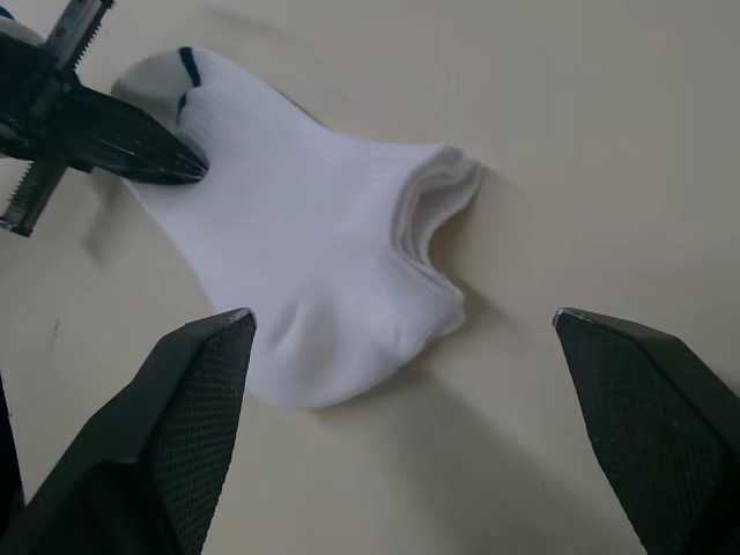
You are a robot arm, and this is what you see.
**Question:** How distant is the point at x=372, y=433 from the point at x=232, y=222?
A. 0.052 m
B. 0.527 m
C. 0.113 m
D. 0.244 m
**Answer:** C

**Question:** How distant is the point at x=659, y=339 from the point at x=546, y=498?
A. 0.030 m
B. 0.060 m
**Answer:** B

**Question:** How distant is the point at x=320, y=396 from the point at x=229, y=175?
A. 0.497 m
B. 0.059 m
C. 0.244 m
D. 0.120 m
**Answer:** D

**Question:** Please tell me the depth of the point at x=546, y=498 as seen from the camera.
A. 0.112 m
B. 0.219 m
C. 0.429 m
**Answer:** A

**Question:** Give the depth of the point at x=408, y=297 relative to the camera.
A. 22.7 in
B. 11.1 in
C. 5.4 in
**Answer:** C

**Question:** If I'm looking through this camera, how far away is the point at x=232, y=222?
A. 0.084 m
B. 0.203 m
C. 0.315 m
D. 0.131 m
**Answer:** B

